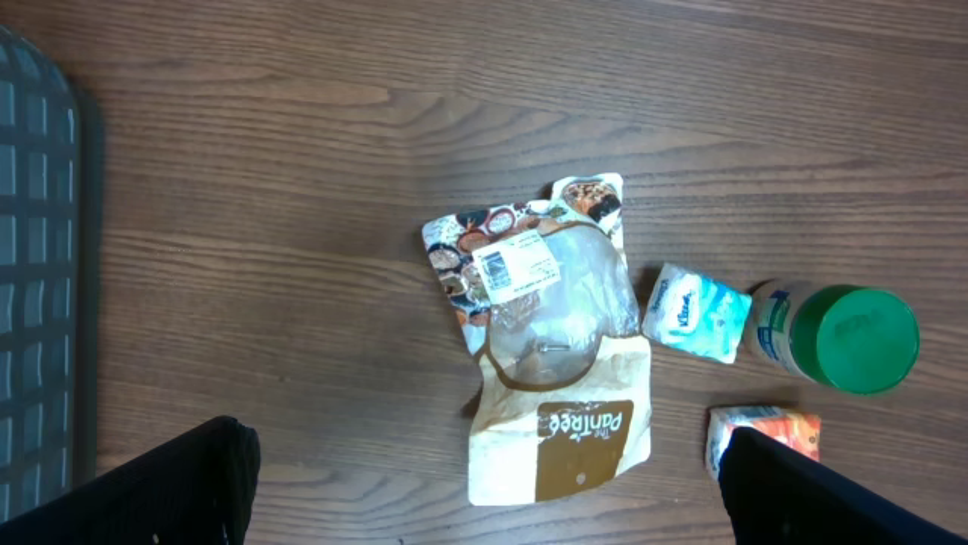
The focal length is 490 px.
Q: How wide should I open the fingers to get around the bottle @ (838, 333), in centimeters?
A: 6.2 cm
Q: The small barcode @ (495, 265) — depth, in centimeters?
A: 31.3 cm
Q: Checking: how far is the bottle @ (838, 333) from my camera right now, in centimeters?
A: 29.3 cm
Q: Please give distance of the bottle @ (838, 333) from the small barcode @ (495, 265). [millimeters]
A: 212 mm
